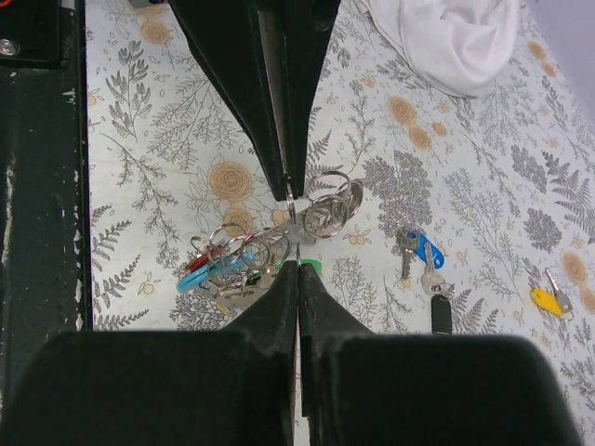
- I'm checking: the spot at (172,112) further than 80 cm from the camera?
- No.
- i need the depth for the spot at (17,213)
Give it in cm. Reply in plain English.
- Its depth is about 26.0 cm.
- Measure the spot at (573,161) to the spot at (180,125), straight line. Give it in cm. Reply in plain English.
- Close to 53.7 cm.
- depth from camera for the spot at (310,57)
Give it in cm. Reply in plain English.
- 10.8 cm or so.
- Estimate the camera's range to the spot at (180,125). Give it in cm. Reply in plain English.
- About 32.9 cm.
